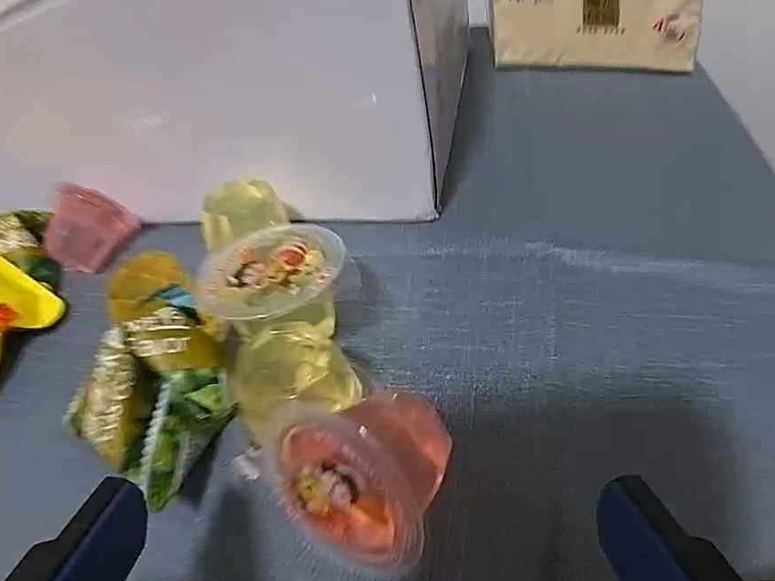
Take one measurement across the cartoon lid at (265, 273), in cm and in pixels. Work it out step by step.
Physical size ≈ 4.8 cm
Opposite edges: (199, 307), (339, 237)
Size in the image = √((339 - 199)² + (307 - 237)²) = 157 px
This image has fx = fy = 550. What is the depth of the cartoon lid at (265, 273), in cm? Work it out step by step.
Depth = focal length · physical size / size in the image = 550 · 4.8 / 157 = 16.8 cm
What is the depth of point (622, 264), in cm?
18.5
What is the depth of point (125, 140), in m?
0.211
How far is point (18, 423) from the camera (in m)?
0.179
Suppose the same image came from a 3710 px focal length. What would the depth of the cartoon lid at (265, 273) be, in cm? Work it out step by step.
Depth = focal length · physical size / size in the image = 3710 · 4.8 / 157 = 113.4 cm
